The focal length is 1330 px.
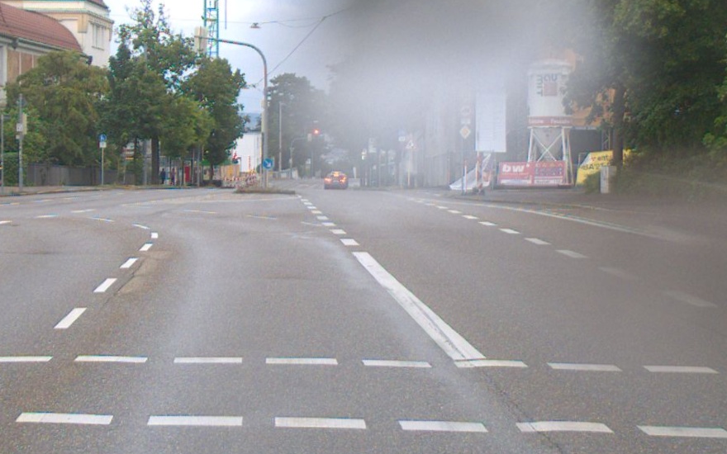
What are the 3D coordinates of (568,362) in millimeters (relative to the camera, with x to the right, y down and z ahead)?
(1506, 947, 9976)

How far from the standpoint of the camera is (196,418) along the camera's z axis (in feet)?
24.4

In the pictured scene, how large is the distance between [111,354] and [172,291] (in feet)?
15.3

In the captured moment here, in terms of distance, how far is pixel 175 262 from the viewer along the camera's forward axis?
18089mm

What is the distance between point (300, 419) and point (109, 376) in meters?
1.85

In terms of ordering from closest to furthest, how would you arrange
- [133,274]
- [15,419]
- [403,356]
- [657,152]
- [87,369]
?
[15,419], [87,369], [403,356], [133,274], [657,152]

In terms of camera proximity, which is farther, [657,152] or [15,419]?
[657,152]

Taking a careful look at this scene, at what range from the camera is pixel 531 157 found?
237 feet

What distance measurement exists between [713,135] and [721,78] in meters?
2.74

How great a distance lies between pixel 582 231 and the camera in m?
26.9

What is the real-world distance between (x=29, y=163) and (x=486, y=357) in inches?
2255

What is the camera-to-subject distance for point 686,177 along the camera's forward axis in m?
42.4

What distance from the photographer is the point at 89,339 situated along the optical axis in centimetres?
1060

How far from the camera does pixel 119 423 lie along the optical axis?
7477 mm

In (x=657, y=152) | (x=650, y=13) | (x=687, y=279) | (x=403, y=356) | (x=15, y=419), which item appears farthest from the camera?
(x=657, y=152)

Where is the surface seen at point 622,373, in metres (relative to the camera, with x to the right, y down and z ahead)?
(1.84, 0.99, 9.66)

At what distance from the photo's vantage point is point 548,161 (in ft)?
234

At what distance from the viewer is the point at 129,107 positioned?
7646cm

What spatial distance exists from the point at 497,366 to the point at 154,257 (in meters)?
9.93

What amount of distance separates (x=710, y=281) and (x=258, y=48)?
38406 mm

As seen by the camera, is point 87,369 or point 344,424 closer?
point 344,424

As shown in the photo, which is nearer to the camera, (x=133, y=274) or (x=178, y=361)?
(x=178, y=361)

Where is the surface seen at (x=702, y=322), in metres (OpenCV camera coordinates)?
(3.21, 0.85, 12.89)
